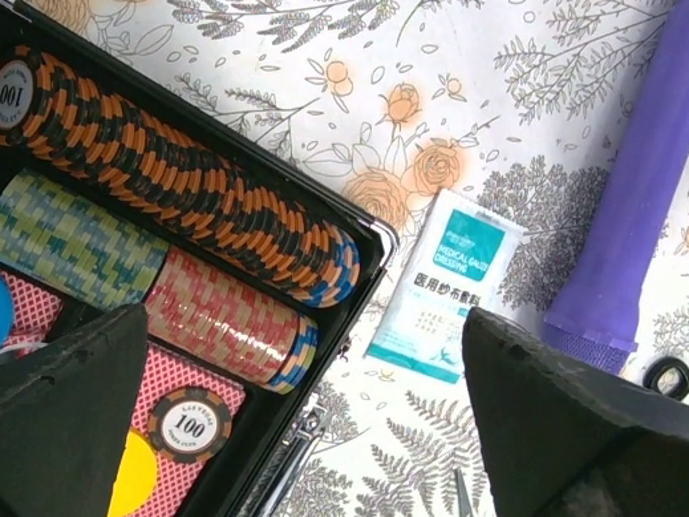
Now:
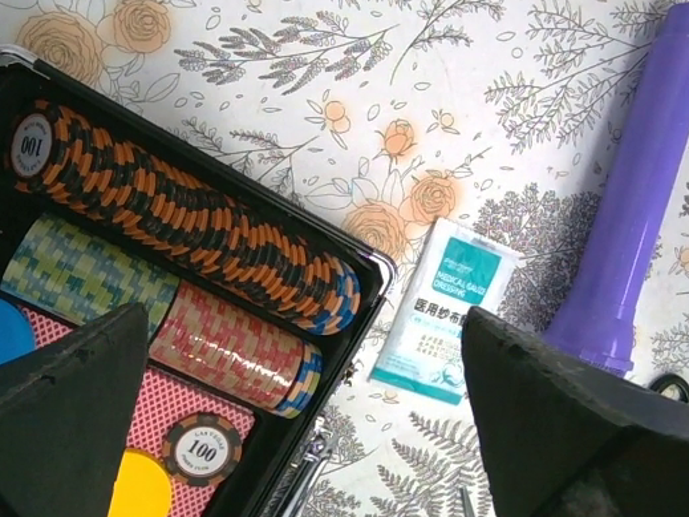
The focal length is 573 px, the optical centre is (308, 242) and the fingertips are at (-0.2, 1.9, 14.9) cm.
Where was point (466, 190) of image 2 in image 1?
[471, 161]
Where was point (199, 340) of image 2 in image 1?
[189, 310]
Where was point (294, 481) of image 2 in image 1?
[284, 460]
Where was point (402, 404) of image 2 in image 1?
[399, 382]
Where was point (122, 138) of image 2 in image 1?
[110, 91]
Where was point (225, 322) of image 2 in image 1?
[216, 290]
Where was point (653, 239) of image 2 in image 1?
[661, 218]
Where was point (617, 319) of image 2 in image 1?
[622, 299]
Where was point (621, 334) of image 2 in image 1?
[626, 314]
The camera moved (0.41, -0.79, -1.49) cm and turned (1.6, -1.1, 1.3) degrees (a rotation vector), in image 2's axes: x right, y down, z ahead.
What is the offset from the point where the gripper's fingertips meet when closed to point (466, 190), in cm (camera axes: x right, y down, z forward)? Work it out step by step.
In image 1: (471, 161)
Lens distortion: small
Without the rotation = (471, 161) rotated by (-1.6, 1.1, -1.3) degrees = (481, 173)
Parallax in y = 173 - 190 = -17 px
Pixels from centre = 173 - 242 = -69 px
Depth = (focal length * move down - pixels from centre * move ahead) / parallax = (573 * (-0.79) - (-69) * (-1.49)) / (-17) = (-452.67 - 102.81) / (-17) = -555.48 / (-17) = 32.7 cm
Right of the camera = (x - centre x) * depth / focal length = (466 - 308) * 32.7 / 573 = 9.0 cm
Down from the camera = (y - centre y) * depth / focal length = (190 - 242) * 32.7 / 573 = -3.0 cm
Offset = (right, down, depth) - fingertips = (9.0, -3.0, 32.7) - (-0.2, 1.9, 14.9) = (9.2, -4.9, 17.8) cm
Between the fingers? no
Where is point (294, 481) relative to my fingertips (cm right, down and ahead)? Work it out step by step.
In image 1: (284, 460)
Lens distortion: small
Without the rotation = (284, 460) rotated by (-1.6, 1.1, -1.3) degrees = (300, 479)
Parallax in x = 300 - 294 = 6 px, too small to triangulate
Depth by eye ≈ 32.4 cm
Right of the camera = (x - centre x) * depth / focal length = (294 - 308) * 32.4 / 573 = -0.8 cm
Down from the camera = (y - centre y) * depth / focal length = (481 - 242) * 32.4 / 573 = 13.5 cm
Offset = (right, down, depth) - fingertips = (-0.8, 13.5, 32.4) - (-0.2, 1.9, 14.9) = (-0.6, 11.6, 17.5) cm
Between the fingers? no
